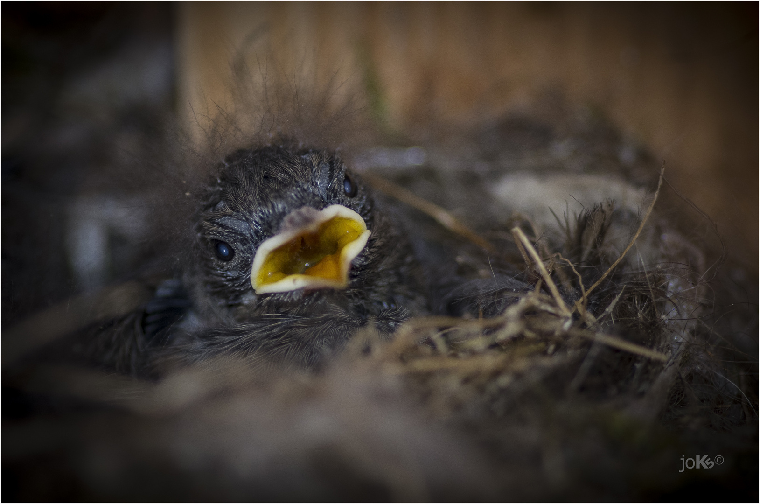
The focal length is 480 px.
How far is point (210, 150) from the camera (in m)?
0.06
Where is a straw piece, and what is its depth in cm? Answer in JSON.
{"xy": [631, 240], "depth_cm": 5.3}
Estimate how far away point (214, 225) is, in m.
0.06
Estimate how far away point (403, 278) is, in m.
0.07
